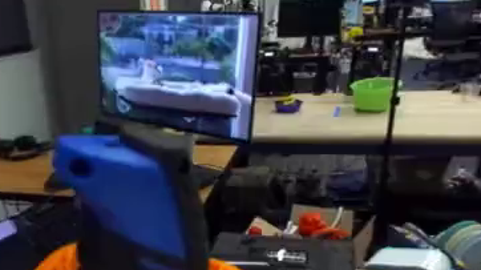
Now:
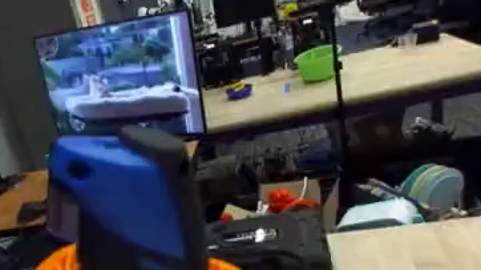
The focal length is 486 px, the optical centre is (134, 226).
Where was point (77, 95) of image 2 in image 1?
[129, 76]
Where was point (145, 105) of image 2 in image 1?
[195, 101]
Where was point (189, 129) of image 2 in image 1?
[233, 134]
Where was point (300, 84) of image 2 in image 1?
[352, 111]
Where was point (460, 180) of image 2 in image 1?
out of view
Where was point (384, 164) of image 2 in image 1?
[419, 209]
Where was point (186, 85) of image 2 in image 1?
[241, 90]
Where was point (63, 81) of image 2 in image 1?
[118, 60]
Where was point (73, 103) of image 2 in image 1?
[124, 83]
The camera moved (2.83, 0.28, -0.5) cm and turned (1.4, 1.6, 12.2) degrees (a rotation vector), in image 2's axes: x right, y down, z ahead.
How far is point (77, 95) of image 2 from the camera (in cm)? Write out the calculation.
Same point in image 1: (129, 76)
Lens distortion: small
With the camera's turn undone = (129, 76) rotated by (-1.4, -1.6, -12.2) degrees = (85, 94)
Disparity in x = 85 - 77 = 8 px, too small to triangulate
Estimated depth ~ 171.0 cm
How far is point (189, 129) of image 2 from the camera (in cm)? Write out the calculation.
Same point in image 1: (233, 134)
Lens distortion: small
With the camera's turn undone = (233, 134) rotated by (-1.4, -1.6, -12.2) degrees = (198, 129)
Disparity in x = 198 - 189 = 9 px, too small to triangulate
Estimated depth ~ 151.5 cm
